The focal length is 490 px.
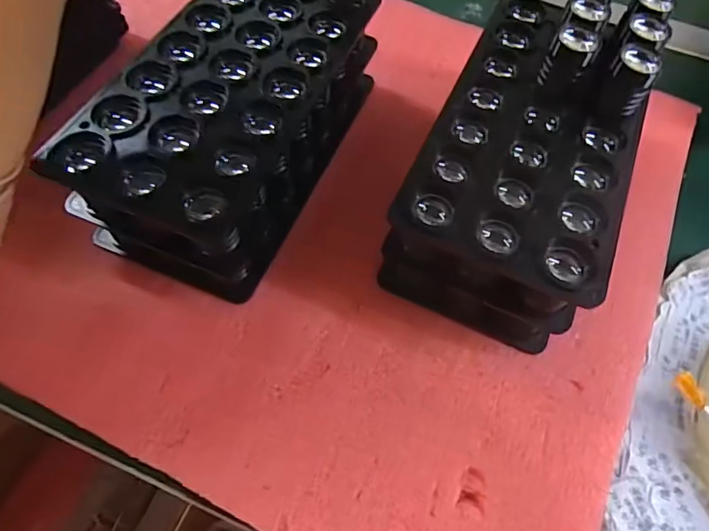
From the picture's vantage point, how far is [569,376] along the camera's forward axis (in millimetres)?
262

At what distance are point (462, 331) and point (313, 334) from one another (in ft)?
0.27

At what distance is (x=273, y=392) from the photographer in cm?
25.6

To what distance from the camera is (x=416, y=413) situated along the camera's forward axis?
253 mm

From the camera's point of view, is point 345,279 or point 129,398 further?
point 345,279

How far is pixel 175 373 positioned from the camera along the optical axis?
0.25 m

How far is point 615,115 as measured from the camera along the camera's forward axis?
0.822 ft

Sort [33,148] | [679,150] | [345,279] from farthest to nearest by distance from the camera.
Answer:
[679,150], [345,279], [33,148]

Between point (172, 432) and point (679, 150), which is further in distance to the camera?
point (679, 150)

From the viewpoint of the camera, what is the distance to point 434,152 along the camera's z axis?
0.784ft

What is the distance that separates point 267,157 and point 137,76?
8.4 cm

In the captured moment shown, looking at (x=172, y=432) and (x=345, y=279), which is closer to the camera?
(x=172, y=432)

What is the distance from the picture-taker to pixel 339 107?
1.028ft

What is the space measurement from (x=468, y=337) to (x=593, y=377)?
0.225 ft

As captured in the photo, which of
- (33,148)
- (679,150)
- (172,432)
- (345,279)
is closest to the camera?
(33,148)

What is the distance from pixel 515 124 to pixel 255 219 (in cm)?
14.7

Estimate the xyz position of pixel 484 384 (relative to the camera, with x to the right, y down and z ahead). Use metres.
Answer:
(0.069, 0.062, 0.260)

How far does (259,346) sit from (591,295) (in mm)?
165

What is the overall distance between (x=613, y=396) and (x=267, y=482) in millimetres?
180

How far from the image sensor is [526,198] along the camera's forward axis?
0.759 ft

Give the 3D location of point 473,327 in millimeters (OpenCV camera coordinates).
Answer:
(66, 34, 270)

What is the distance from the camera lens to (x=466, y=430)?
0.25m

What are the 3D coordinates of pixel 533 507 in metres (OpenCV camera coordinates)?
(0.084, 0.113, 0.235)
